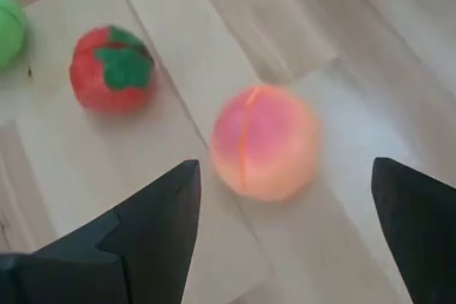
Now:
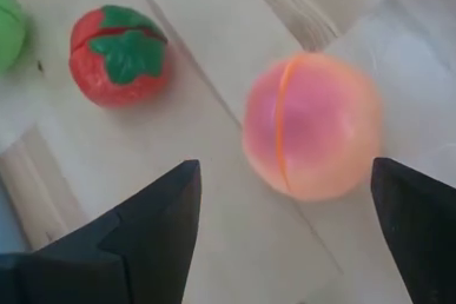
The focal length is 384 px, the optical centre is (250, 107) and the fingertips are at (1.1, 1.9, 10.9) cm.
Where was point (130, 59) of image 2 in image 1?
[124, 70]
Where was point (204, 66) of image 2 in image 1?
[180, 90]
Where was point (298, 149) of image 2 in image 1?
[256, 153]
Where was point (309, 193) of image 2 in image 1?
[260, 195]
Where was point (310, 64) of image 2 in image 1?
[272, 92]
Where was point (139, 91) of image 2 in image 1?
[124, 100]
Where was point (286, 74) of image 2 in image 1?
[253, 96]
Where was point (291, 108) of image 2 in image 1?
[255, 121]
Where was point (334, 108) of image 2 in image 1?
[288, 125]
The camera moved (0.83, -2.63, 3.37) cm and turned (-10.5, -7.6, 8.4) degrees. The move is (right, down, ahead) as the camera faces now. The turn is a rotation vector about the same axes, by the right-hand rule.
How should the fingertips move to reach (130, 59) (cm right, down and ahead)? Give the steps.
Match in image 1: (124, 70)
Lens distortion: small
With the camera's turn undone = (124, 70) rotated by (10.5, 7.6, -8.4) degrees = (166, 15)
Shift in y = 15 − 59 = -44 px
Pixels from centre = 15 − 107 = -92 px
Depth = (focal length × move down − pixels from centre × move ahead) ÷ shift = (384 × (-2.63) − (-92) × 3.37) ÷ (-44) = (-1009.92 − (-310.04)) ÷ (-44) = -699.88 ÷ (-44) = 15.9 cm
Right of the camera = (x − centre x) × depth ÷ focal length = (130 − 250) × 15.9 ÷ 384 = -5.0 cm
Down from the camera = (y − centre y) × depth ÷ focal length = (59 − 107) × 15.9 ÷ 384 = -2.0 cm
From the fingertips = (right, down, depth) − fingertips = (-5.0, -2.0, 15.9) − (1.1, 1.9, 10.9) = (-6.1, -3.9, 5.0) cm
Between the fingers? no
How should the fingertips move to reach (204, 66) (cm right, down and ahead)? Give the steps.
Match in image 1: (180, 90)
Lens distortion: small
With the camera's turn undone = (180, 90) rotated by (10.5, 7.6, -8.4) degrees = (224, 26)
Shift in y = 26 − 66 = -40 px
Pixels from centre = 26 − 107 = -81 px
Depth = (focal length × move down − pixels from centre × move ahead) ÷ shift = (384 × (-2.63) − (-81) × 3.37) ÷ (-40) = (-1009.92 − (-272.97)) ÷ (-40) = -736.95 ÷ (-40) = 18.4 cm
Right of the camera = (x − centre x) × depth ÷ focal length = (204 − 250) × 18.4 ÷ 384 = -2.2 cm
Down from the camera = (y − centre y) × depth ÷ focal length = (66 − 107) × 18.4 ÷ 384 = -2.0 cm
From the fingertips = (right, down, depth) − fingertips = (-2.2, -2.0, 18.4) − (1.1, 1.9, 10.9) = (-3.3, -3.9, 7.5) cm
Between the fingers? no
